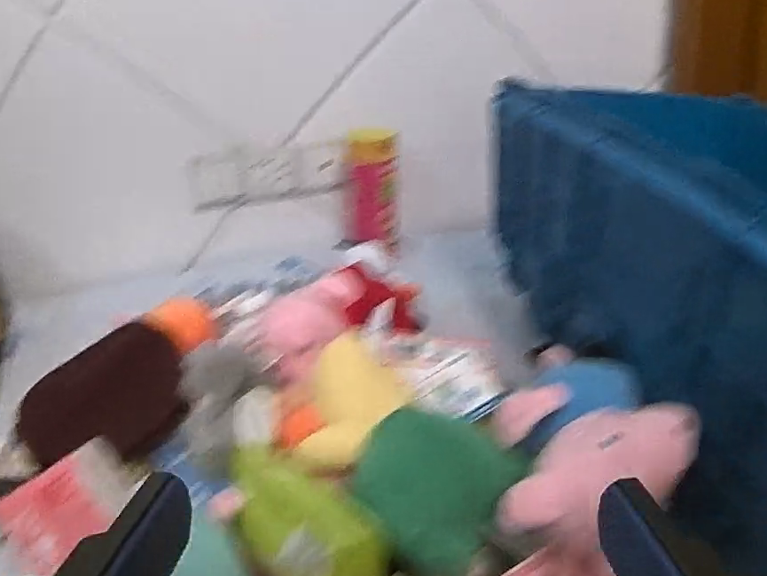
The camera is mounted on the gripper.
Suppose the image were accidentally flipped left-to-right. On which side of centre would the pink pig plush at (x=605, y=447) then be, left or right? left
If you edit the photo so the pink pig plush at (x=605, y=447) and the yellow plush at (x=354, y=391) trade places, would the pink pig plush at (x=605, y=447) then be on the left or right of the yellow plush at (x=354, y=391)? left
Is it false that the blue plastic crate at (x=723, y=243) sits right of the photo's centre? no
